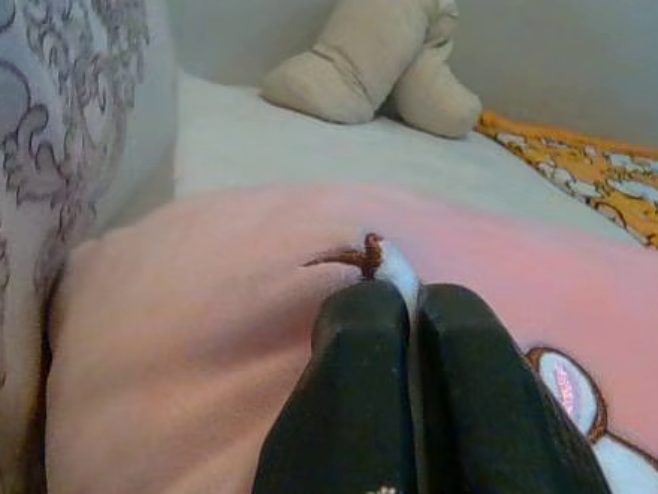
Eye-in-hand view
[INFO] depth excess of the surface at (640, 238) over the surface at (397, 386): 938 millimeters
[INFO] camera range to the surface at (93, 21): 296 millimeters
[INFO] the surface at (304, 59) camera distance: 1220 millimeters
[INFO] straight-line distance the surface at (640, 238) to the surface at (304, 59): 713 millimeters
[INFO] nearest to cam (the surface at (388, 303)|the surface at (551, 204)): The surface at (388, 303)
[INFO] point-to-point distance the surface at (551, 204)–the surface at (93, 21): 936 millimeters
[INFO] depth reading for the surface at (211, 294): 133 millimeters
